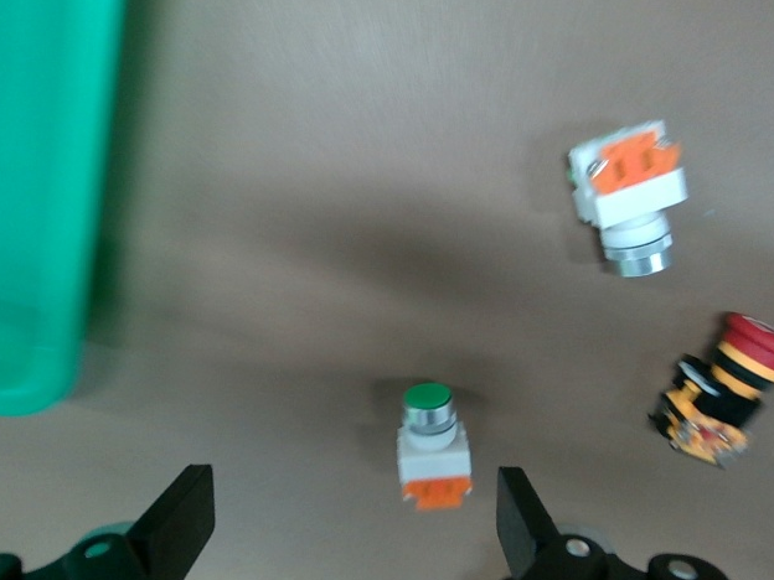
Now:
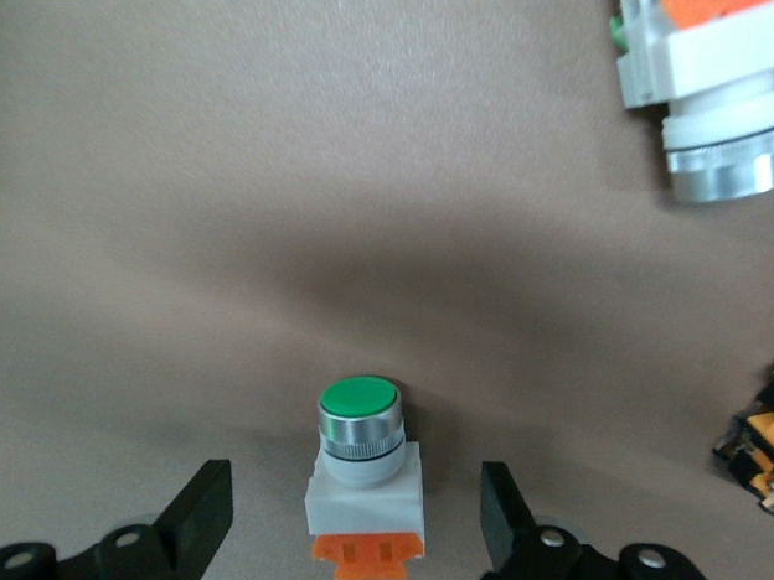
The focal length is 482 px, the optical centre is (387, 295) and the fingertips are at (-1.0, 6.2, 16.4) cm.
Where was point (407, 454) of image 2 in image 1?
[458, 429]
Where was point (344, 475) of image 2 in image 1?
[421, 443]
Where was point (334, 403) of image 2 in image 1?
[414, 400]
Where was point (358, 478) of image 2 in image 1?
[430, 445]
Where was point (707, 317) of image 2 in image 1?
[637, 334]
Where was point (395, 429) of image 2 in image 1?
[450, 415]
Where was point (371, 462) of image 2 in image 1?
[438, 435]
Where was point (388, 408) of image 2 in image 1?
[446, 403]
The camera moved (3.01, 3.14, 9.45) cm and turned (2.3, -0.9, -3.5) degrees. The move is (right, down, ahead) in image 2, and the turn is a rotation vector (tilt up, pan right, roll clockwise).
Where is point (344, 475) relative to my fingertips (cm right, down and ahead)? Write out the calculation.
Match in image 1: (421, 443)
Lens distortion: small
Corrected for the turn = (421, 443) rotated by (-2.3, 0.9, 3.5) degrees = (419, 467)
Parallax in x = 419 − 344 = 75 px
Pixels from centre = 419 − 387 = 32 px
Depth = (focal length × move right − pixels from centre × move ahead) / parallax = (482 × 3.01 − 32 × 9.45) / 75 = (1450.82 − 302.4) / 75 = 1148.42 / 75 = 15.3 cm
Right of the camera = (x − centre x) × depth / focal length = (344 − 387) × 15.3 / 482 = -1.4 cm
Down from the camera = (y − centre y) × depth / focal length = (475 − 295) × 15.3 / 482 = 5.7 cm
Offset = (right, down, depth) − fingertips = (-1.4, 5.7, 15.3) − (-1.0, 6.2, 16.4) = (-0.4, -0.5, -1.1) cm
Between the fingers? yes
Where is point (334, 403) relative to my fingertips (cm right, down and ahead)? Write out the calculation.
Match in image 1: (414, 400)
Lens distortion: small
Corrected for the turn = (414, 400) rotated by (-2.3, 0.9, 3.5) degrees = (415, 422)
Parallax in x = 415 − 334 = 81 px
Pixels from centre = 415 − 387 = 28 px
Depth = (focal length × move right − pixels from centre × move ahead) / parallax = (482 × 3.01 − 28 × 9.45) / 81 = (1450.82 − 264.6) / 81 = 1186.22 / 81 = 14.6 cm
Right of the camera = (x − centre x) × depth / focal length = (334 − 387) × 14.6 / 482 = -1.6 cm
Down from the camera = (y − centre y) × depth / focal length = (403 − 295) × 14.6 / 482 = 3.3 cm
Offset = (right, down, depth) − fingertips = (-1.6, 3.3, 14.6) − (-1.0, 6.2, 16.4) = (-0.6, -2.9, -1.8) cm
Between the fingers? no
